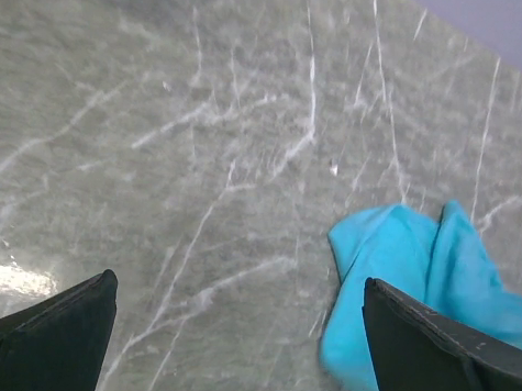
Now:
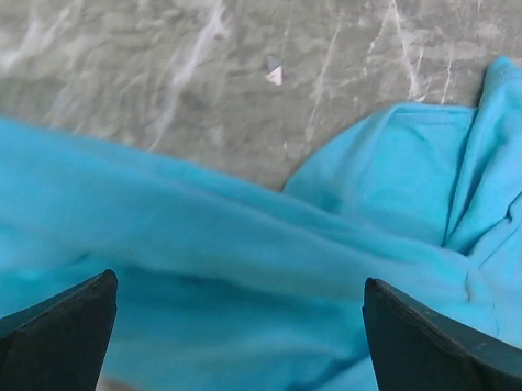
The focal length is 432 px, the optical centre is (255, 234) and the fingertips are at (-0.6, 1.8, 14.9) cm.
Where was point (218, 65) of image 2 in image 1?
[308, 155]
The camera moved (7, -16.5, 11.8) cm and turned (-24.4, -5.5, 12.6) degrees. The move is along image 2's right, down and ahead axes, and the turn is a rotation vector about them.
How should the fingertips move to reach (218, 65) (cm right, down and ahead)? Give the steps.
Match in image 1: (308, 155)
Lens distortion: small
Corrected for the turn = (308, 155) rotated by (24.4, 5.5, -12.6) degrees = (320, -86)
Parallax in y = -86 - 65 = -151 px
Pixels from centre = -86 - 234 = -320 px
Depth = (focal length * move down - pixels from centre * move ahead) / parallax = (432 * (-16.5) - (-320) * 11.8) / (-151) = (-7128 - (-3776)) / (-151) = -3352 / (-151) = 22.2 cm
Right of the camera = (x - centre x) * depth / focal length = (218 - 255) * 22.2 / 432 = -1.9 cm
Down from the camera = (y - centre y) * depth / focal length = (65 - 234) * 22.2 / 432 = -8.7 cm
From the fingertips = (right, down, depth) - fingertips = (-1.9, -8.7, 22.2) - (-0.6, 1.8, 14.9) = (-1.3, -10.5, 7.3) cm
Between the fingers? no
